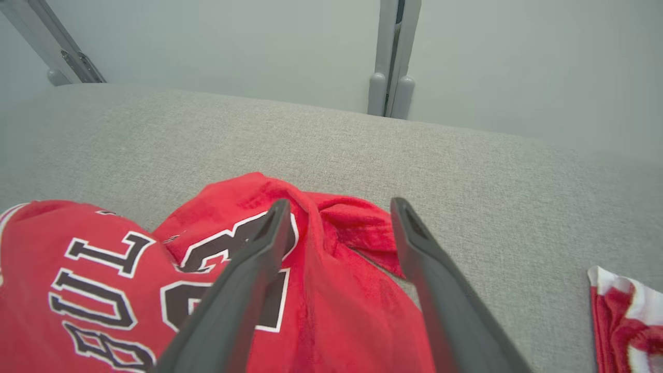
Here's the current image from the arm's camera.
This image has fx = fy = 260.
Q: Give me the depth of the point at x=402, y=35.
Options: 0.339 m | 0.551 m
A: 0.551 m
Q: Give me the depth of the point at x=339, y=61.
Options: 0.378 m | 0.632 m | 0.227 m
A: 0.632 m
Q: Give me the depth of the point at x=281, y=292.
Options: 0.179 m | 0.373 m
A: 0.179 m
Q: Give me the depth of the point at x=417, y=317.
Options: 0.483 m | 0.265 m | 0.145 m
A: 0.145 m
Q: Give me the depth of the point at x=196, y=45.
Options: 1.186 m | 0.694 m
A: 0.694 m
Q: Give me the depth of the point at x=151, y=227.
Options: 0.226 m | 0.104 m
A: 0.226 m
Q: From the camera, how far is the point at x=134, y=226?
Options: 0.093 m | 0.166 m
A: 0.166 m
